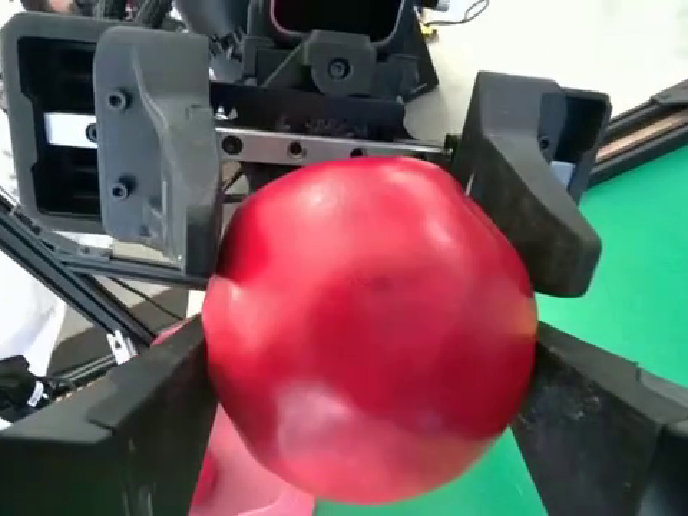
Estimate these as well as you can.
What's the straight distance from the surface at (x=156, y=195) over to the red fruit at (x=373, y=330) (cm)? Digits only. 8.2
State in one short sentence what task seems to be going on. A gripper is holding a round red object above a green surface.
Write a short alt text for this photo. Gripper holding a red, tomato-like object
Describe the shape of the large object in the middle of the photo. Round, slightly lumpy
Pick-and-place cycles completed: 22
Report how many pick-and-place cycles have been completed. 22 cycles
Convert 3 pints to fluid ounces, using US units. 48 fluid ounces
